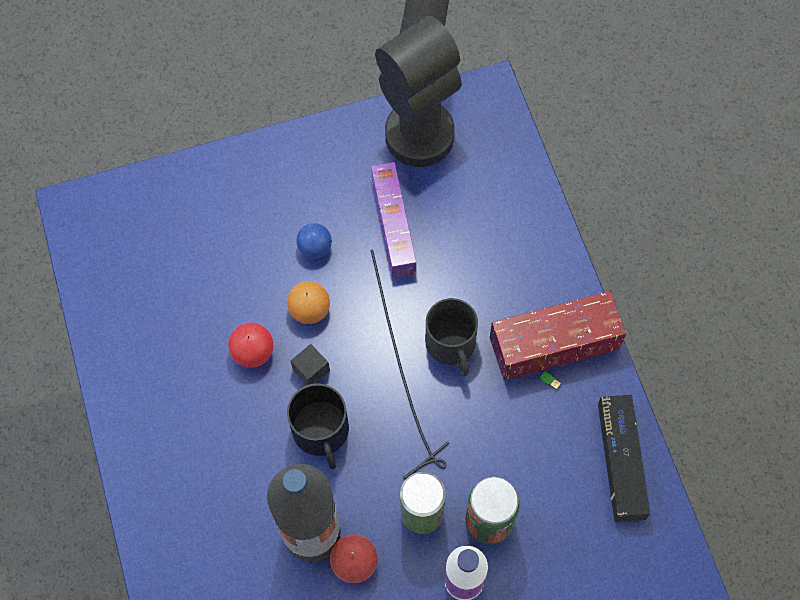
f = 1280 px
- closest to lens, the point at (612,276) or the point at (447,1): point at (447,1)
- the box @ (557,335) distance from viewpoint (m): 2.00
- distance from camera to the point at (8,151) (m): 3.12
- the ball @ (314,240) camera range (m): 2.09
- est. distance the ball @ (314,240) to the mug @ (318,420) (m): 0.29
